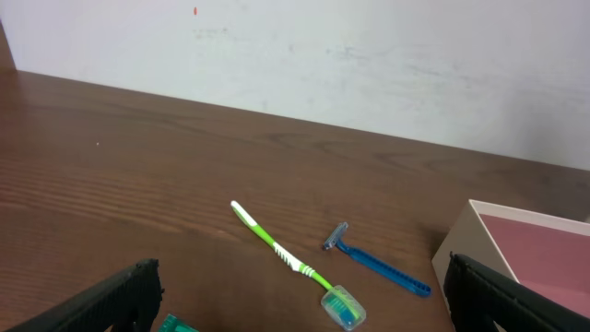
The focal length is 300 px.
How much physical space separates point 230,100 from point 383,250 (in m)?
0.421

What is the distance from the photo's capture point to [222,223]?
339 mm

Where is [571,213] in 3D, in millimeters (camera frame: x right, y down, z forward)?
(451, 77, 488)

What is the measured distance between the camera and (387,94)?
0.584 metres

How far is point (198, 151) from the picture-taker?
0.457 metres

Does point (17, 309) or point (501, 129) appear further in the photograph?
point (501, 129)

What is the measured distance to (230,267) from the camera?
29.0 cm

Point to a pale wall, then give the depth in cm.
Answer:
(369, 65), 55.7 cm

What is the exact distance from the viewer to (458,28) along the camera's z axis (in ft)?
1.698

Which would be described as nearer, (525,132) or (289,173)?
(289,173)

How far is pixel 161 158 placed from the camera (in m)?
0.426

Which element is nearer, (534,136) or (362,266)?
(362,266)

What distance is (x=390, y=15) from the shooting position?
0.513 meters

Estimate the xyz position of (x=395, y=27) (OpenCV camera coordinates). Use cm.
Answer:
(17.2, -24.4, 52.2)

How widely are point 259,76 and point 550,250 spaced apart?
1.664ft

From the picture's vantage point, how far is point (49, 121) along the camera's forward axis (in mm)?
458

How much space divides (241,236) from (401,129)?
16.99 inches

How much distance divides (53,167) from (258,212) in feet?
0.870
